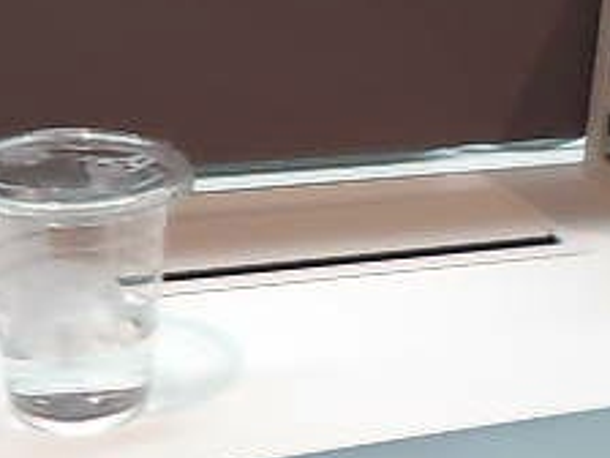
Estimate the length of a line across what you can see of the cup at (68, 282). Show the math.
Real size ≈ 12.4 cm
Edge pixels: (68, 129), (68, 432)
Size in pixels = 432 - 129 = 303 px
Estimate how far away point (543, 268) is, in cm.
68.1
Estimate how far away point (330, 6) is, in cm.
74.4
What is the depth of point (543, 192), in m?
0.797
